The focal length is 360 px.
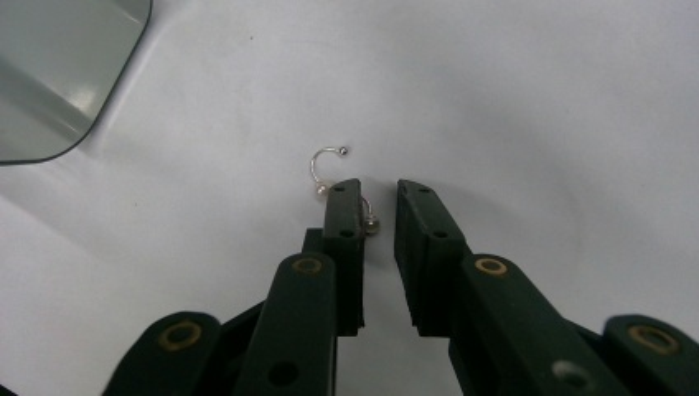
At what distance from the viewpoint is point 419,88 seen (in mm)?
105

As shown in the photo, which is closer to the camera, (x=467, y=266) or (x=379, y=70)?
(x=467, y=266)

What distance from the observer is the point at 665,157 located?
0.105 meters

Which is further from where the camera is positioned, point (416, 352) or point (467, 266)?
point (416, 352)

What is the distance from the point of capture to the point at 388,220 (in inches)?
4.34

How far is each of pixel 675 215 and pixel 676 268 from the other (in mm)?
17

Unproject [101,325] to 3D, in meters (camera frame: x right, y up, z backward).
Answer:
(-0.082, -0.043, -0.118)

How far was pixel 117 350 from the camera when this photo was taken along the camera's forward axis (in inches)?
4.71

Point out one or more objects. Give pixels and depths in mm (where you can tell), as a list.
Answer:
- white desk (536, 108): 105 mm
- small hooked earring (322, 188)

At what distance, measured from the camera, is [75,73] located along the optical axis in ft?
0.351

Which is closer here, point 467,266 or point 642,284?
point 467,266

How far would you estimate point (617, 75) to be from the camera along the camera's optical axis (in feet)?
0.337

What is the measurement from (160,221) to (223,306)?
0.110ft

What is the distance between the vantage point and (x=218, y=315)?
117 millimetres

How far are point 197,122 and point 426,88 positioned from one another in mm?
69

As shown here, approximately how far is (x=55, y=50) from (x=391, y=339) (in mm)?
136

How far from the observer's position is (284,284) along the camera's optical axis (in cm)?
6.3

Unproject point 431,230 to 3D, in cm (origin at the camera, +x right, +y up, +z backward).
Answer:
(1.7, -0.7, -7.4)
